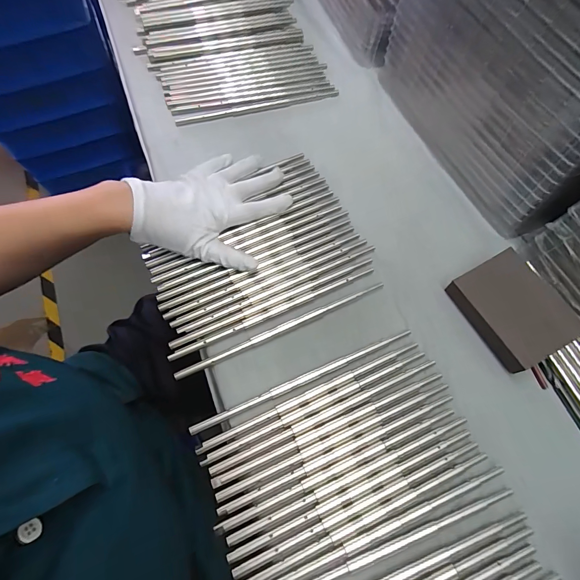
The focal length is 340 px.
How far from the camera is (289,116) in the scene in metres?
0.443

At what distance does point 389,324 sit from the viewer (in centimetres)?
32.9

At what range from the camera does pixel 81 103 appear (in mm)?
1019

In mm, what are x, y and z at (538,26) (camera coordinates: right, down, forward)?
(196, -209, 271)

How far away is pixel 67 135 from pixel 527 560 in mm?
1397

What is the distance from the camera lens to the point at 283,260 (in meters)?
0.350

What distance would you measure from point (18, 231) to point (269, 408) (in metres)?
0.264

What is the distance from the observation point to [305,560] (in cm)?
25.1

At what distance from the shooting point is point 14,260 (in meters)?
0.305

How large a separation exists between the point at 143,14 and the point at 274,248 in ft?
1.439

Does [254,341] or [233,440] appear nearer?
[233,440]

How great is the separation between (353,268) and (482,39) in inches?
9.34

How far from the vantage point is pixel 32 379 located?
8.44 inches

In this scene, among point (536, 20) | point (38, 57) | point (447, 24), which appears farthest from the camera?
point (38, 57)

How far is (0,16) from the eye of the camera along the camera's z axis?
787 millimetres

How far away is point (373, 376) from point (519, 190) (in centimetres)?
23.5

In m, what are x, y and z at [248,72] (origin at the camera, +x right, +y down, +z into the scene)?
(-0.056, -0.295, 0.464)

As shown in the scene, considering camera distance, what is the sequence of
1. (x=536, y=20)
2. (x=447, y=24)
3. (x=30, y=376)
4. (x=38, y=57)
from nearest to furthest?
(x=30, y=376) < (x=536, y=20) < (x=447, y=24) < (x=38, y=57)

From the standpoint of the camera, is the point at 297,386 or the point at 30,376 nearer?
the point at 30,376

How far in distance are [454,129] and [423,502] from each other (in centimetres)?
37.5

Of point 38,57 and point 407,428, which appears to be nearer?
point 407,428

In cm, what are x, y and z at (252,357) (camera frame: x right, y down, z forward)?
(-3.4, 6.2, 31.5)

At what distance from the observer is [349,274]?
34.7 cm
